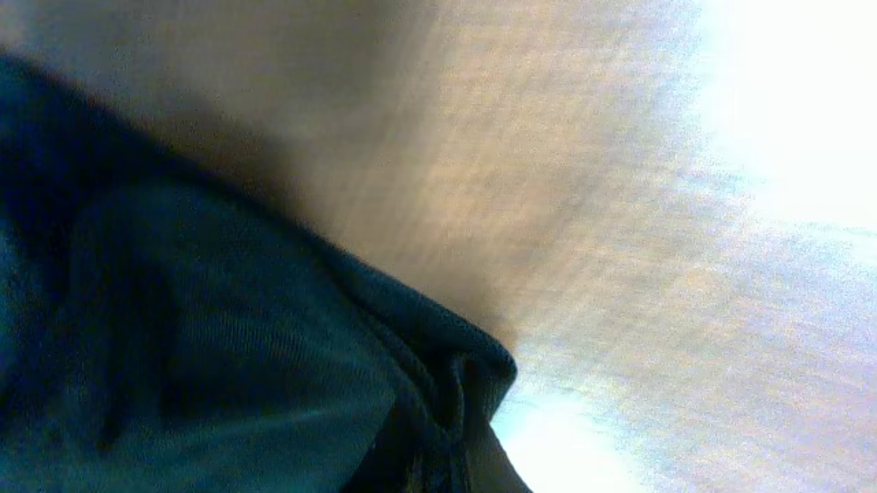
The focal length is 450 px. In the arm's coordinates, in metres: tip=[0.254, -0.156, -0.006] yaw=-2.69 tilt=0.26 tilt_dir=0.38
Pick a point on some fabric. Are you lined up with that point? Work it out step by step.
Fabric: pixel (226, 363)
Going straight down, the gripper lands at: (454, 352)
Offset right in the picture ≈ -0.063 m
Offset up in the picture ≈ -0.011 m
Picture right, in the arm's axes = (cos(yaw), sin(yaw)) = (cos(-2.69), sin(-2.69)) = (-0.900, -0.436)
Picture up, in the arm's axes = (-sin(yaw), cos(yaw)) = (0.436, -0.900)
Move = offset right × picture right + offset up × picture up = -0.063 × (-0.900, -0.436) + (-0.011) × (0.436, -0.900) = (0.052, 0.037) m
New position = tip + move = (0.254, -0.156) + (0.052, 0.037) = (0.306, -0.119) m
Length of the move = √(0.052² + 0.037²) = 0.064 m
Lined up (within 0.02 m)? 0.064 ≥ 0.02, so no
